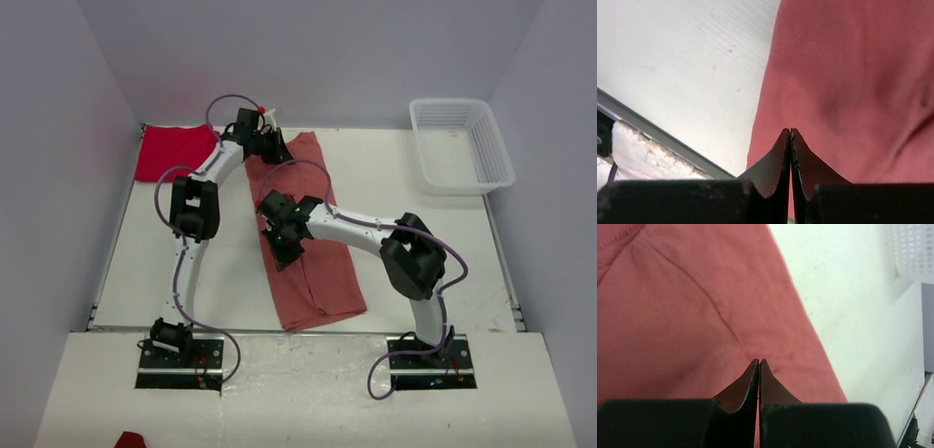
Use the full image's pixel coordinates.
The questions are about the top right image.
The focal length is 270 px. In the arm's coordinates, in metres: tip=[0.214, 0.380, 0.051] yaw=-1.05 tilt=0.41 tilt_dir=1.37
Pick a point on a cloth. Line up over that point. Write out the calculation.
Cloth: pixel (891, 38)
Going straight down, the gripper lands at: (807, 96)
Offset right in the picture ~ 0.043 m
Offset up in the picture ~ 0.045 m
Picture right, in the arm's axes = (cos(yaw), sin(yaw)) = (cos(-1.05), sin(-1.05)) = (0.498, -0.867)
Picture up, in the arm's axes = (-sin(yaw), cos(yaw)) = (0.867, 0.498)
Move = offset right * picture right + offset up * picture up = 0.043 * (0.498, -0.867) + 0.045 * (0.867, 0.498) = (0.060, -0.015) m
New position = tip + move = (0.214, 0.380) + (0.060, -0.015) = (0.274, 0.365) m
Length of the move = sqrt(0.060**2 + (-0.015)**2) = 0.062 m
Lined up already (within 0.02 m)? 0.062 >= 0.02, so no
